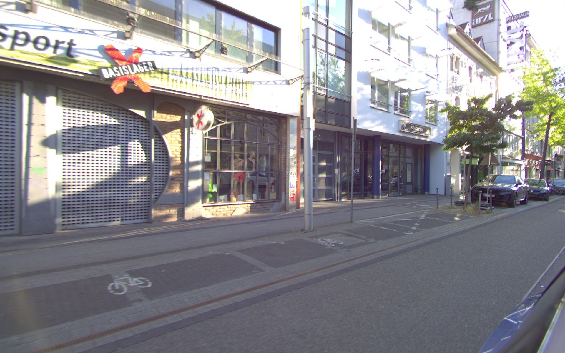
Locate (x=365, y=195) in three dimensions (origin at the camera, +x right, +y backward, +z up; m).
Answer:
(5.25, -17.61, -1.31)

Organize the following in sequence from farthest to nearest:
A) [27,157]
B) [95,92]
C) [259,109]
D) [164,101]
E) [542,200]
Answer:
1. [542,200]
2. [259,109]
3. [164,101]
4. [95,92]
5. [27,157]

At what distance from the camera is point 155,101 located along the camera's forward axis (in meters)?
8.44

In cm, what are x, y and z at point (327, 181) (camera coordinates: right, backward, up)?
(259, -1536, -39)

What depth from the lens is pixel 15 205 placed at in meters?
6.69

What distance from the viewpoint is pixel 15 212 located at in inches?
263

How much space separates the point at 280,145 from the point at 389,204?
20.6 feet

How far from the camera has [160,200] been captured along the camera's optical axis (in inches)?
337

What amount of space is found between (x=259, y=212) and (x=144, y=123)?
4726mm

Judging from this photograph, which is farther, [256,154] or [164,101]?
[256,154]

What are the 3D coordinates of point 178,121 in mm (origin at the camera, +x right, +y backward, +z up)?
(-3053, -8911, 1526)

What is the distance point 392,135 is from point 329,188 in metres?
5.75

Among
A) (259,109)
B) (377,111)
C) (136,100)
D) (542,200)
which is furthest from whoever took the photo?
(542,200)

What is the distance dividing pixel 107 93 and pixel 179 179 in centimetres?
293

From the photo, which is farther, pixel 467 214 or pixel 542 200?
pixel 542 200

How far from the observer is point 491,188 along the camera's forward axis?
50.7ft

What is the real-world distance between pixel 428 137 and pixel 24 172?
20.2 metres

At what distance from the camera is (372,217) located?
9.97m

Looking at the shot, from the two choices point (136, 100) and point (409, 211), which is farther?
point (409, 211)

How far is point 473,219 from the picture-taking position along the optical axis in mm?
10380

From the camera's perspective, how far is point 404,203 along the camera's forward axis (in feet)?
47.3

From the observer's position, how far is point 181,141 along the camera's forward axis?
8986 millimetres

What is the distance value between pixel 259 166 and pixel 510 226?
8583 millimetres
